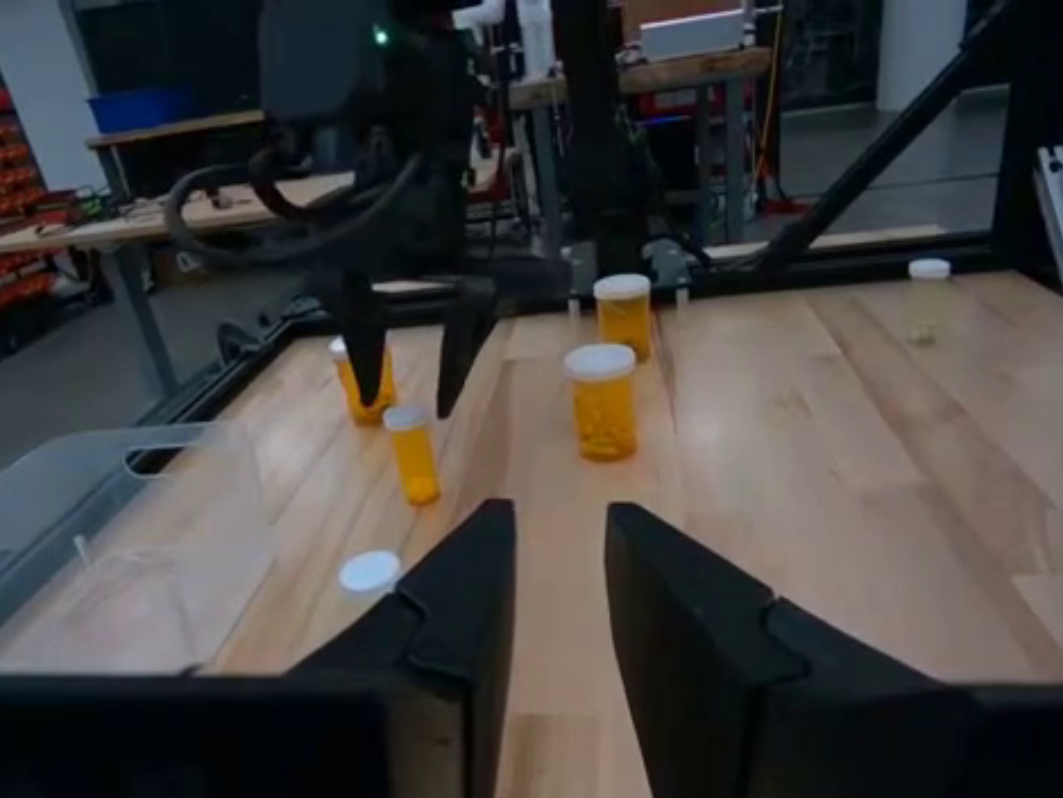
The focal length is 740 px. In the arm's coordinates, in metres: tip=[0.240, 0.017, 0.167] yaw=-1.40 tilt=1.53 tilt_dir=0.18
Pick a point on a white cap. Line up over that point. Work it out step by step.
White cap: at (604, 361)
Where the gripper would land: below the picture
Gap right in the picture ≈ 0.036 m
Gap up in the picture ≈ 0.345 m
Picture right, in the arm's axes = (cos(yaw), sin(yaw)) = (cos(-1.40), sin(-1.40)) = (0.170, -0.985)
Picture up, in the arm's axes = (-sin(yaw), cos(yaw)) = (0.985, 0.170)
Move = gap right × picture right + gap up × picture up = 0.036 × (0.170, -0.985) + 0.345 × (0.985, 0.170) = (0.346, 0.023) m
New position = tip + move = (0.240, 0.017) + (0.346, 0.023) = (0.586, 0.040) m
Distance to move = √(0.346² + 0.023²) = 0.347 m
Lined up before moving (within 0.02 m)? 0.347 ≥ 0.02, so no
